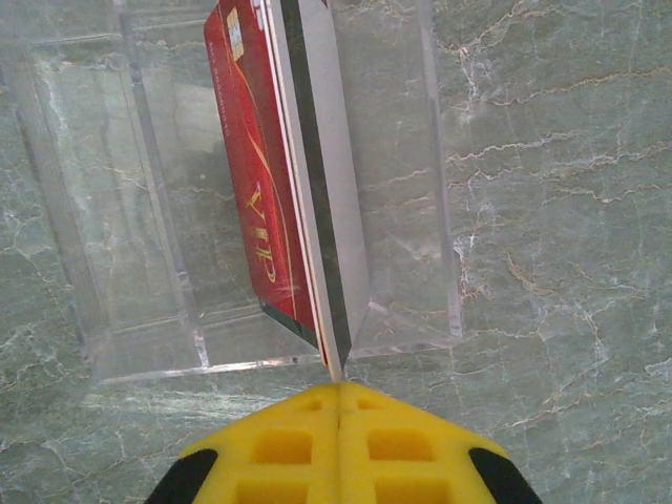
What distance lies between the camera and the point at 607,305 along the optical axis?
7.11 inches

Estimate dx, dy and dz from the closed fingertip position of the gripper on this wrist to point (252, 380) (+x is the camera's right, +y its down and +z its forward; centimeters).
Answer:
(-3.6, 1.9, 7.4)

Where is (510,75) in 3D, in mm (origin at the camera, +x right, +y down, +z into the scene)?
(65, -66, 156)

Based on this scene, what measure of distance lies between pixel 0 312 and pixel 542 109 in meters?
0.219

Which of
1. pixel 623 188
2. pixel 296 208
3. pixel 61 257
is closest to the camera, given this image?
pixel 296 208

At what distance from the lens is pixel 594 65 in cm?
15.9

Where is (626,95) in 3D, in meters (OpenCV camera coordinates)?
(0.115, -0.062, 0.163)

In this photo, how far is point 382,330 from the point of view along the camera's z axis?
6.67 inches

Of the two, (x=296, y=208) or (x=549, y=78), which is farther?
(x=549, y=78)

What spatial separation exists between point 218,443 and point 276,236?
0.051 meters

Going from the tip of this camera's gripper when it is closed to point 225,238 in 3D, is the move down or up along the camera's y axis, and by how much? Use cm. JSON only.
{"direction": "up", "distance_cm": 3.9}

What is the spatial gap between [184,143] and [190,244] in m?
0.036

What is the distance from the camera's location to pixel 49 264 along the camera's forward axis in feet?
0.487

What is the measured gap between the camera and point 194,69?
141mm

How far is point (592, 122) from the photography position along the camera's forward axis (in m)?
0.163

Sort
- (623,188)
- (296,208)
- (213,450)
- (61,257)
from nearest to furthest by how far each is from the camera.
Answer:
(213,450) → (296,208) → (61,257) → (623,188)

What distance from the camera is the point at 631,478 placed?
0.661 feet

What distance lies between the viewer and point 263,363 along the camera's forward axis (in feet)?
0.545

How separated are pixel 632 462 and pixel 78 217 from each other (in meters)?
0.270

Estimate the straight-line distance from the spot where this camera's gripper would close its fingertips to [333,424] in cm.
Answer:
2.3

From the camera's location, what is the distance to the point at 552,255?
0.172 meters

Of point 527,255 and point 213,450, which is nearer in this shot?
point 213,450

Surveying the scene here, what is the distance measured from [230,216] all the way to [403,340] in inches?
3.40

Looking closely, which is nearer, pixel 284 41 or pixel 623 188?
pixel 284 41

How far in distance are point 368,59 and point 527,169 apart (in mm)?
76

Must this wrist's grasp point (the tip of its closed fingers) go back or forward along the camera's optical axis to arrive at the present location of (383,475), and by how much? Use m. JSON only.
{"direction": "back", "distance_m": 0.035}

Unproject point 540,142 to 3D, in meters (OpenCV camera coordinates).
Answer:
(0.080, -0.042, 0.162)
